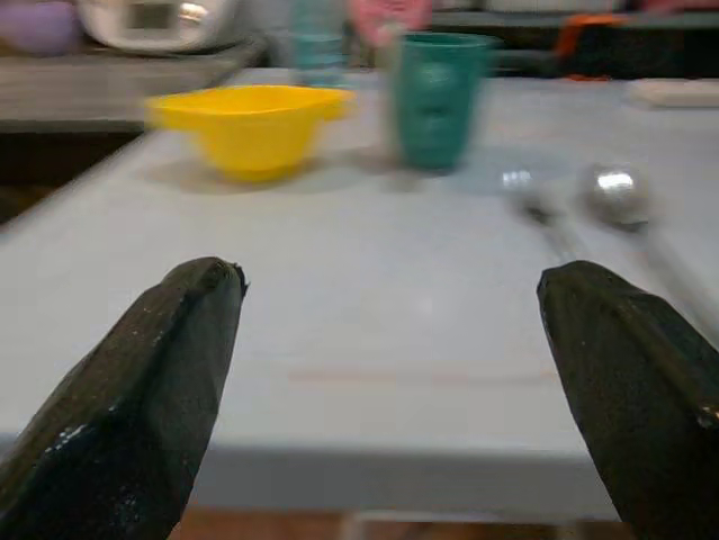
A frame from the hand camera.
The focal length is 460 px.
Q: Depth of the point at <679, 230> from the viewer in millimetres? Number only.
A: 259
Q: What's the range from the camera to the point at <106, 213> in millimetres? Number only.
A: 285
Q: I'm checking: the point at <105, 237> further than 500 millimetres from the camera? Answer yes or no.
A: no
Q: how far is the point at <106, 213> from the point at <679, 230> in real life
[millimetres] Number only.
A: 342
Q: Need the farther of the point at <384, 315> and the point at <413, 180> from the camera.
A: point at <413, 180>
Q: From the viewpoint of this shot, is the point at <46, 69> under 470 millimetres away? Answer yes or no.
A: no
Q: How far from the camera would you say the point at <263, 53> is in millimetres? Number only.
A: 1019
